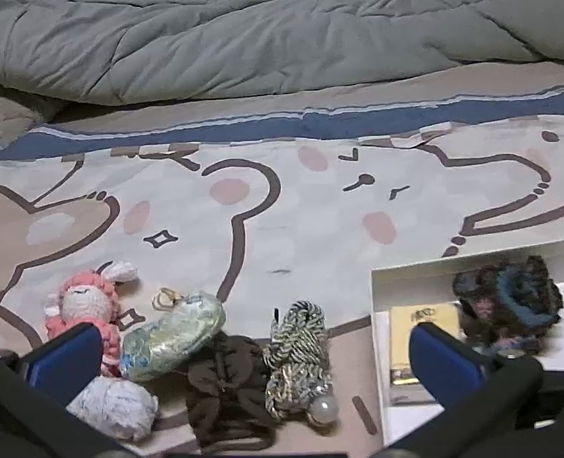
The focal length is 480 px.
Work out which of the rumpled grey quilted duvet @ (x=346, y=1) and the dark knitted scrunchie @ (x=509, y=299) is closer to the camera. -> the dark knitted scrunchie
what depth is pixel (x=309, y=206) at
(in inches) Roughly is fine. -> 19 inches
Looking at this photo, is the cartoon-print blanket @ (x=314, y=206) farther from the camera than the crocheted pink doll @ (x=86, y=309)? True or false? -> true
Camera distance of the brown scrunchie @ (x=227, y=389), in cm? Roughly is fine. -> 30 centimetres
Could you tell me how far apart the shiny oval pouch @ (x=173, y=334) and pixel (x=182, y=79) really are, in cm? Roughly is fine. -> 51 centimetres
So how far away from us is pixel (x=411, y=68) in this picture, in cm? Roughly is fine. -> 70 centimetres
